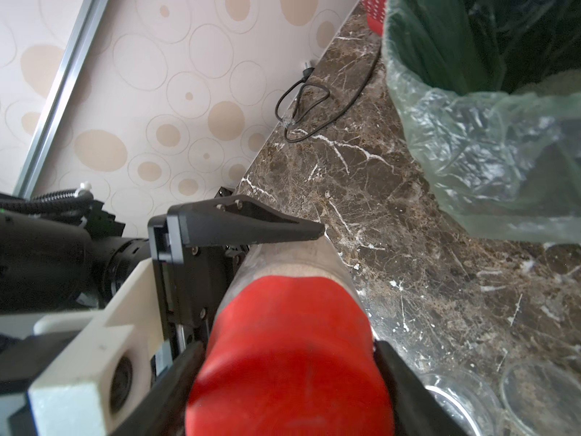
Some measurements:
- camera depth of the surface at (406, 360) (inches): 12.8
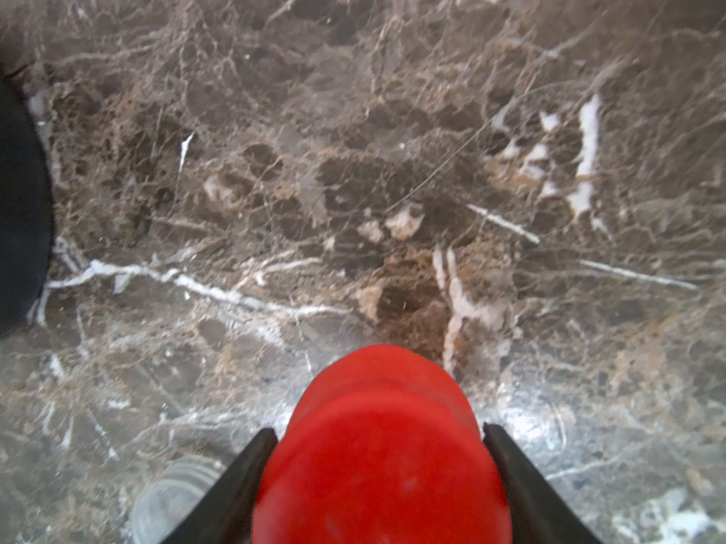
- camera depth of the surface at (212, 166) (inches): 5.8
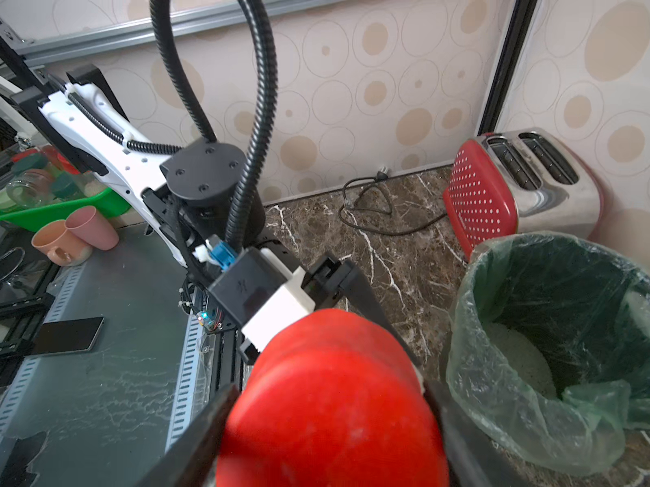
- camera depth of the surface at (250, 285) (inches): 5.3
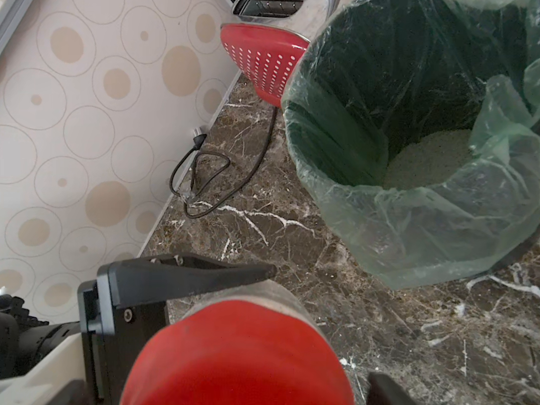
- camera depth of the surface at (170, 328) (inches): 3.9
